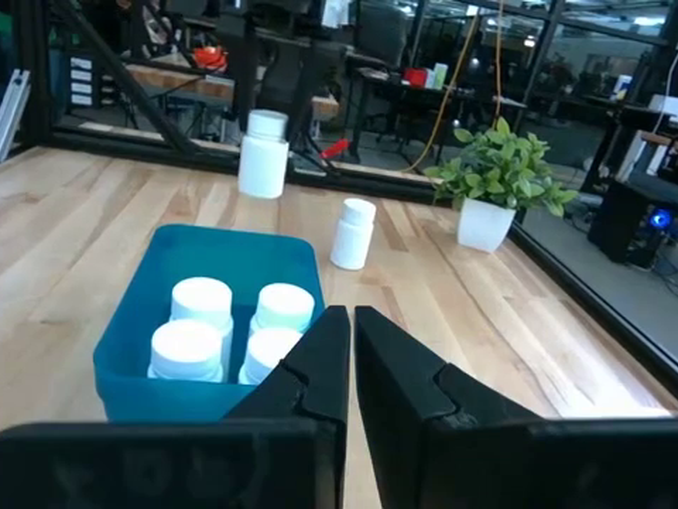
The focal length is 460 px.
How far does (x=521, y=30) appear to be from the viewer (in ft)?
12.446

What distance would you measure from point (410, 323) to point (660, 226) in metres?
3.377

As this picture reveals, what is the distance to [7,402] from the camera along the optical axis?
0.855ft

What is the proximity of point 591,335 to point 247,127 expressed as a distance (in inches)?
15.41

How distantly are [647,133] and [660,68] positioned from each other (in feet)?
1.870

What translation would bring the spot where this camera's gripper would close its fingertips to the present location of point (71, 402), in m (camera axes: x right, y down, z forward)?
(-0.168, 0.072, 0.161)

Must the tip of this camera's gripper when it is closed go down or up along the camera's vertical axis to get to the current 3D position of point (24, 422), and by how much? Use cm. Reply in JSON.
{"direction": "down", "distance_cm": 7.7}

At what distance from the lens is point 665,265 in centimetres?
330.0

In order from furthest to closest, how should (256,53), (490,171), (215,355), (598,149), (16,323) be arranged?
(598,149) → (490,171) → (256,53) → (16,323) → (215,355)

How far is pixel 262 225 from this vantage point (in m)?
0.564

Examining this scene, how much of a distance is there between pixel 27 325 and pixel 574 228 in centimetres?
399.4

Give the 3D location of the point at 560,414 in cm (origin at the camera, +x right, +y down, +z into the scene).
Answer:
(16.7, 12.2, 35.5)

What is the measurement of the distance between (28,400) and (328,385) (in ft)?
0.912

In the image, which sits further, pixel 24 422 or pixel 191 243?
pixel 191 243

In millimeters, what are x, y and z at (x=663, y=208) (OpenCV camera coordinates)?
(2093, -297, 3052)

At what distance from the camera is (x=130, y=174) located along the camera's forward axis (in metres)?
0.627

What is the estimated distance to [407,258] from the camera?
1.838ft

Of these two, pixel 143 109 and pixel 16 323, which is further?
pixel 143 109

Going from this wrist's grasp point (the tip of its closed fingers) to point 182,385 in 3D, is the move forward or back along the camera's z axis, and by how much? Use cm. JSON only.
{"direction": "forward", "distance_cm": 9.7}

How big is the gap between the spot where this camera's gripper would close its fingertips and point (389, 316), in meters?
0.328

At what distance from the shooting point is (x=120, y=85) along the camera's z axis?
2.092 ft

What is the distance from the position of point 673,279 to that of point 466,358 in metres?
3.479

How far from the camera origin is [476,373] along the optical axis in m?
0.381

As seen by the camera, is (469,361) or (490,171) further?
(490,171)

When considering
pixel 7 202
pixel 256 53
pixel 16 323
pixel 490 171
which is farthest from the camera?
pixel 490 171

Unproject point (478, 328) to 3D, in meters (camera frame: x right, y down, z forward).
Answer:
(0.131, 0.070, 0.443)

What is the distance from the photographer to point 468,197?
592mm
